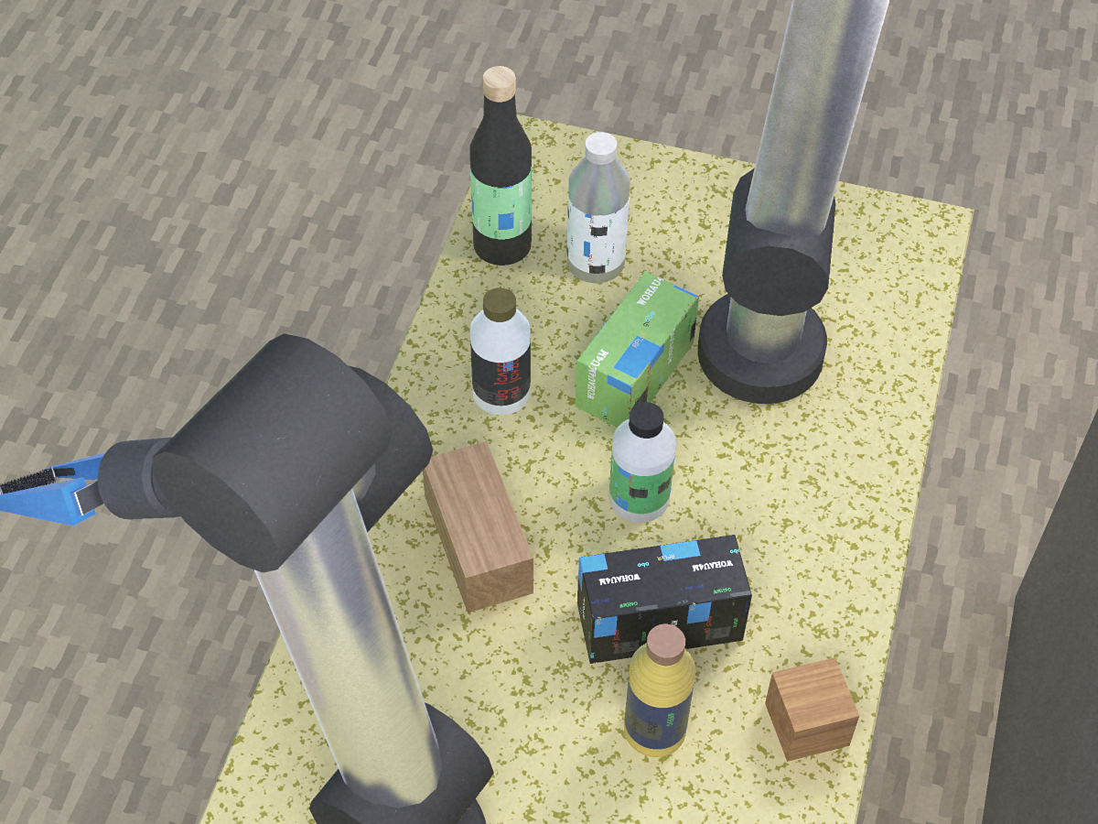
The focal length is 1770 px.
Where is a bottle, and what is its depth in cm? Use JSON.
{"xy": [641, 464], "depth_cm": 155.6}
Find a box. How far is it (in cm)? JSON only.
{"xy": [662, 594], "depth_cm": 149.3}
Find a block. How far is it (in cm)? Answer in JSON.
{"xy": [478, 527], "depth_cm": 155.3}
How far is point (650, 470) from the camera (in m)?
1.561
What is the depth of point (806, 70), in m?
1.398
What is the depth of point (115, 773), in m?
2.262
